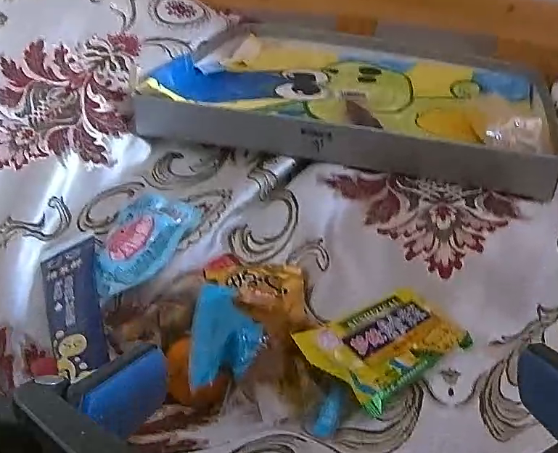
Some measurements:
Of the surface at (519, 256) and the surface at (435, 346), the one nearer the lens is the surface at (435, 346).
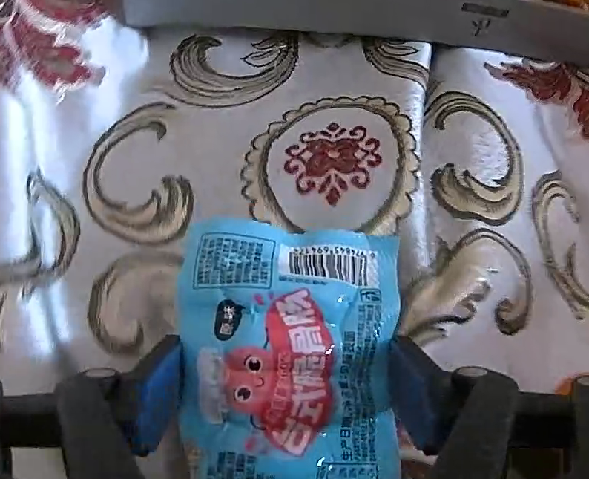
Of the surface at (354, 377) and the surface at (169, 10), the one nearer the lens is the surface at (354, 377).
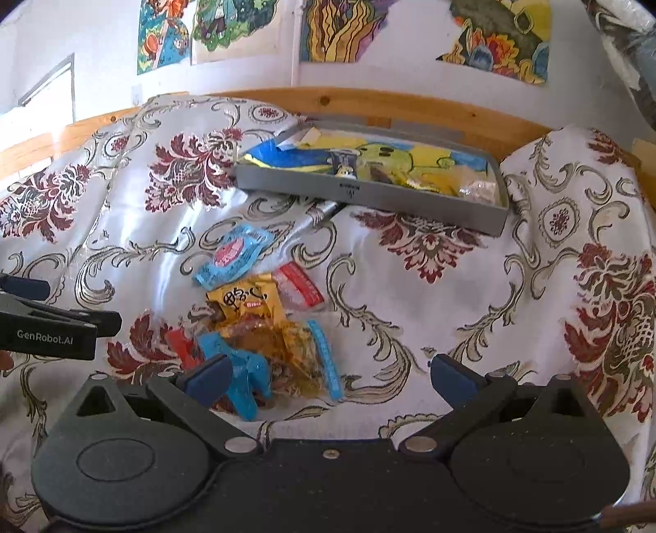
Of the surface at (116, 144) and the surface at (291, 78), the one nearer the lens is the surface at (116, 144).
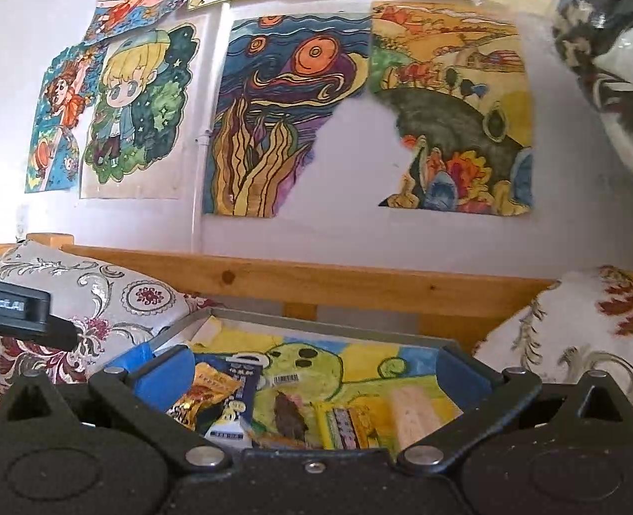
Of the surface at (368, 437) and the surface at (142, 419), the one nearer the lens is the surface at (142, 419).
